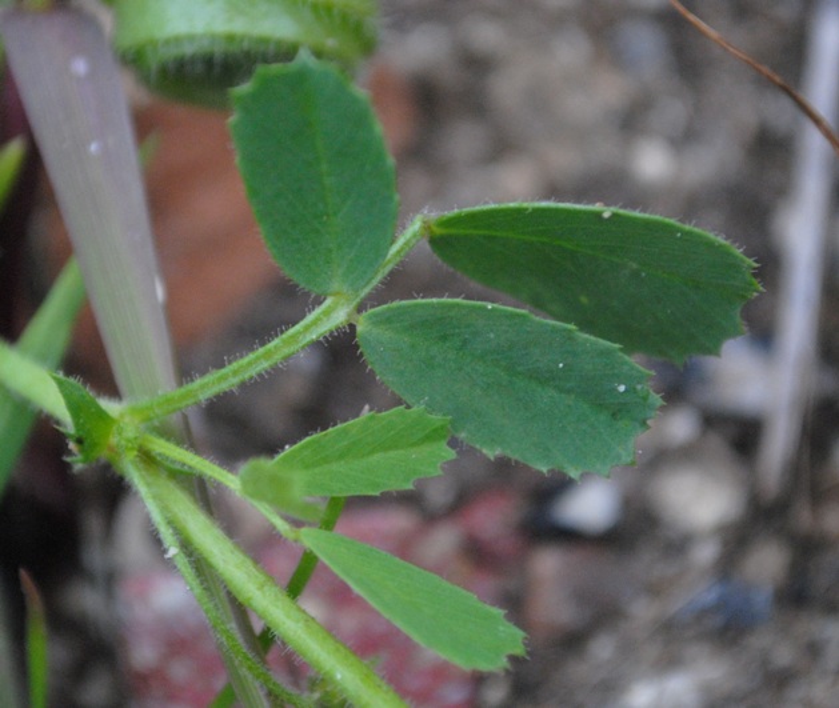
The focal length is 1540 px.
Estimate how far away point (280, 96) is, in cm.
6.4
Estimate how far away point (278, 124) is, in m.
0.065
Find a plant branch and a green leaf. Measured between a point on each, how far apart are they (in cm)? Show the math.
Plant branch: pixel (278, 346), depth ~ 6.9 cm
Green leaf: pixel (606, 271), depth ~ 7.4 cm
Gap across the image ~ 1.6 cm
Depth gap = 7.4 - 6.9 = 0.5 cm
Total distance = sqrt(gap across the image**2 + depth gap**2) = sqrt(1.6**2 + 0.5**2) = 1.7 cm
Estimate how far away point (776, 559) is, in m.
0.111
